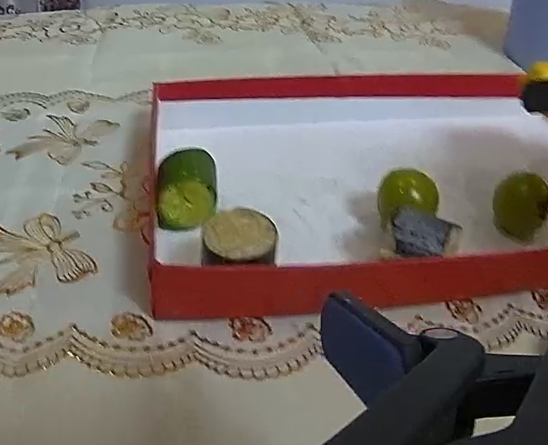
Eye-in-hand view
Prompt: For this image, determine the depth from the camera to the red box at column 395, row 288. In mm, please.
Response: approximately 272mm

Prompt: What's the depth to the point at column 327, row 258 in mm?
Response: approximately 308mm

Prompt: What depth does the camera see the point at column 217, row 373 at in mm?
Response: approximately 247mm

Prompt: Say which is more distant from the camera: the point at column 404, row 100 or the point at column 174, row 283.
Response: the point at column 404, row 100

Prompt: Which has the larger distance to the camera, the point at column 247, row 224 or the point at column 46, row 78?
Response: the point at column 46, row 78

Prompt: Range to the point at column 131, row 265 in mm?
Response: approximately 293mm

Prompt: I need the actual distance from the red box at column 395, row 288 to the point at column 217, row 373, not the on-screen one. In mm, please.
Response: approximately 88mm

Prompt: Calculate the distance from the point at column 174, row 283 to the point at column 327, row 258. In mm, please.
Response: approximately 88mm

